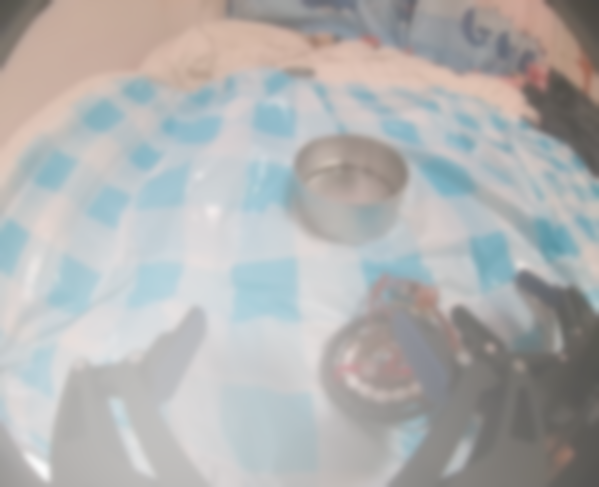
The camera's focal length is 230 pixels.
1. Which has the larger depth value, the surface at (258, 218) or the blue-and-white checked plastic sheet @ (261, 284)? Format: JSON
{"result": "surface at (258, 218)"}
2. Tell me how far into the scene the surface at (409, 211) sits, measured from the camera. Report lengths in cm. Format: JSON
{"result_cm": 20}
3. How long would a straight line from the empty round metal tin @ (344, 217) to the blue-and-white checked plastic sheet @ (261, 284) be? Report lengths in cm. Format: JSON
{"result_cm": 8}
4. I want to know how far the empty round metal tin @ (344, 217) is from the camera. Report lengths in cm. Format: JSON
{"result_cm": 17}
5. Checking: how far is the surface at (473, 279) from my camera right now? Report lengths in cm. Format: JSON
{"result_cm": 16}
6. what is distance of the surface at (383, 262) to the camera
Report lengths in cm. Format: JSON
{"result_cm": 18}
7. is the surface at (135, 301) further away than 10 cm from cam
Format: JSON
{"result": true}
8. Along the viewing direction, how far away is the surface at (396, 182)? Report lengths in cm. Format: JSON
{"result_cm": 20}
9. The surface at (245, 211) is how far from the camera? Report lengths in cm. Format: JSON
{"result_cm": 21}
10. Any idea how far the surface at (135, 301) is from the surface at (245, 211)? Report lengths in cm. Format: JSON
{"result_cm": 13}
